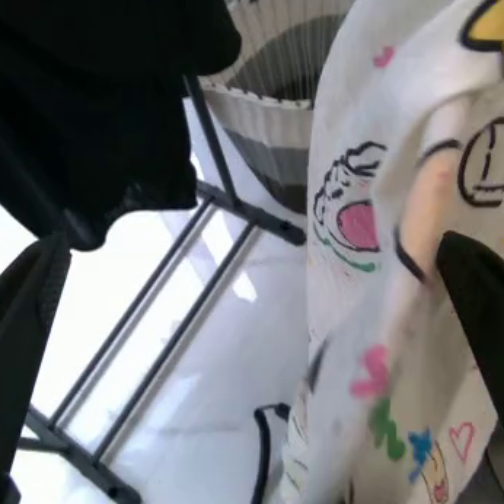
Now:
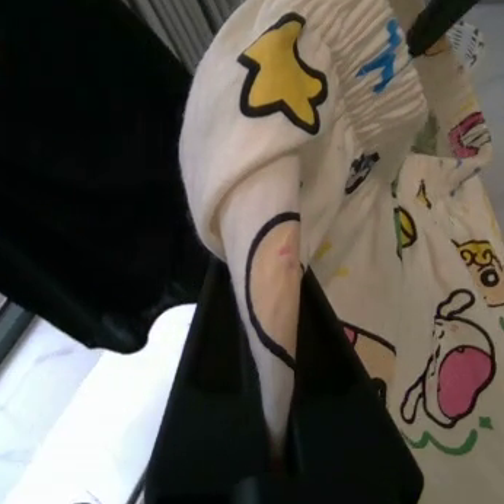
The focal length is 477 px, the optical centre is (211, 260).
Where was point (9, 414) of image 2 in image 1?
out of view
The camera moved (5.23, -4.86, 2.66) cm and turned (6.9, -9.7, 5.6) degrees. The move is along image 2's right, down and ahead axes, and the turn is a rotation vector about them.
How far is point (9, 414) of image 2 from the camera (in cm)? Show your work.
Match in image 1: out of view, so can't triangulate
Depth ≈ 152.5 cm
